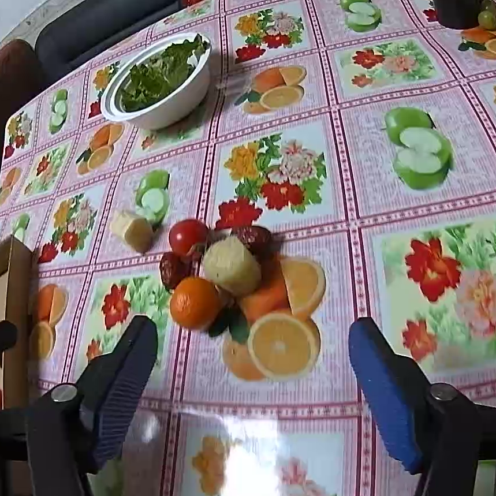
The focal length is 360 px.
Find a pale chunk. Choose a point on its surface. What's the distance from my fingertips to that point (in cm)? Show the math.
Where the fingertips would meet: pixel (254, 327), depth ≈ 12.9 cm
Pale chunk: pixel (232, 267), depth ≈ 22.2 cm
Forward = object depth − fingertip depth = 22.2 − 12.9 = 9.3 cm
Right of the fingertips ≈ -1.3 cm
Down from the fingertips ≈ -1.3 cm
Total distance = √(forward² + right² + down²) = √(9.3² + (-1.3)² + (-1.3)²) = 9.5 cm
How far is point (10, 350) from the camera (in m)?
0.268
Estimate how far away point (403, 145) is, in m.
0.254
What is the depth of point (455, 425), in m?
0.061
